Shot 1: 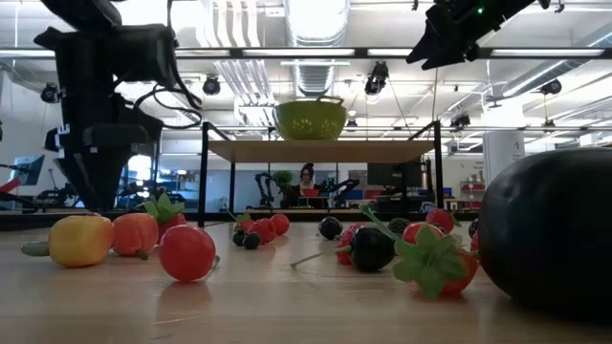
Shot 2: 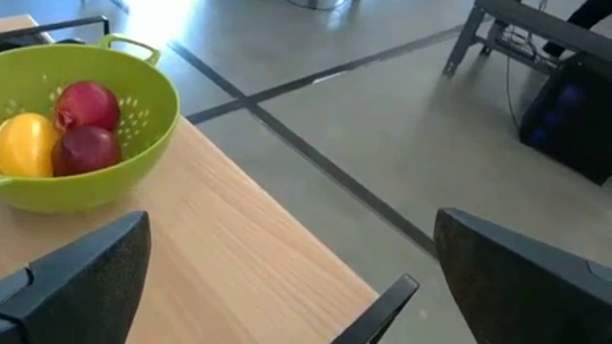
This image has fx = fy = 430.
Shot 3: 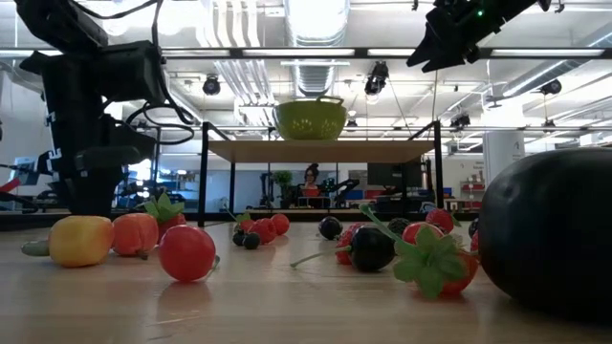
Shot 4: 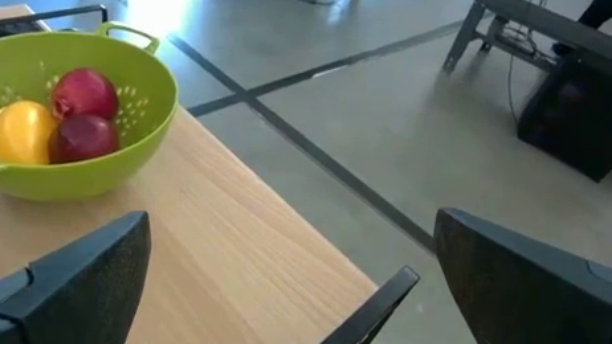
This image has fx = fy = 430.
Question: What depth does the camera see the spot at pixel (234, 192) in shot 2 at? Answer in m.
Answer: 0.34 metres

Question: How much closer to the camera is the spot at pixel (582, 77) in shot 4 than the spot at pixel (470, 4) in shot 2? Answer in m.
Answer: 1.94 metres

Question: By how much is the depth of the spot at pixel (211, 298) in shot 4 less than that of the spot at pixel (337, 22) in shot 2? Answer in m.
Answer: 2.98 metres

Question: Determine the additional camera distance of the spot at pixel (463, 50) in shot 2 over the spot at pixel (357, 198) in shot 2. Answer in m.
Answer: 0.96 metres

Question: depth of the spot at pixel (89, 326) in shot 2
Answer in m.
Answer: 0.07 metres

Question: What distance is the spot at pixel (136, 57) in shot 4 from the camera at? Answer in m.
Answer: 0.31 metres

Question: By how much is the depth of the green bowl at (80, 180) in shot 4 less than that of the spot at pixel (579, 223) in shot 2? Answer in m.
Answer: 1.86 metres

